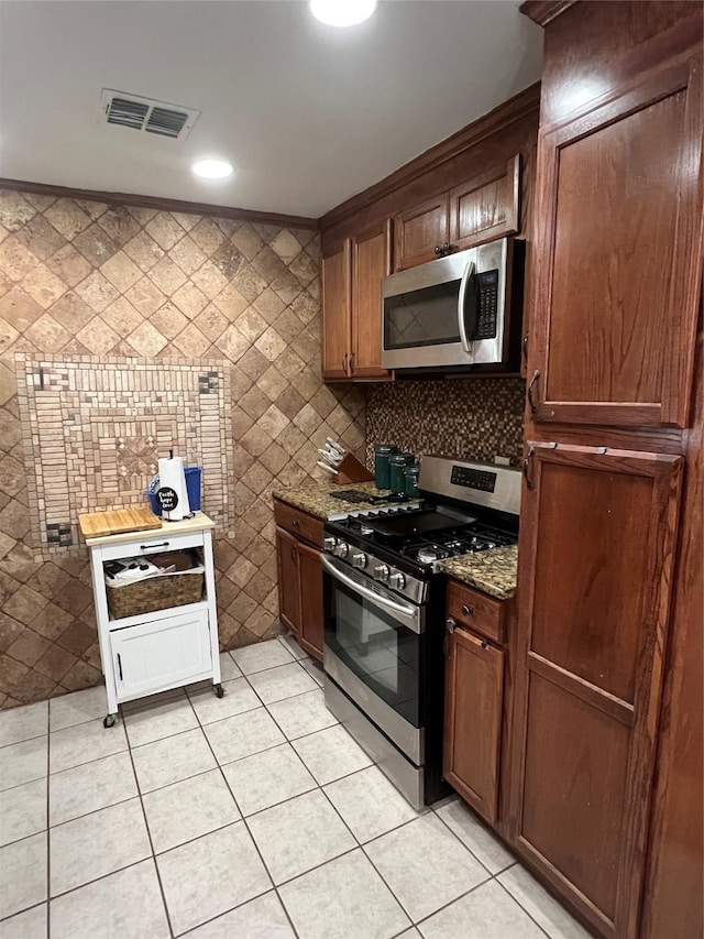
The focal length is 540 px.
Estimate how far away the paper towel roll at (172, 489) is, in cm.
258.0
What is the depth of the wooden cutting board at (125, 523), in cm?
246.1
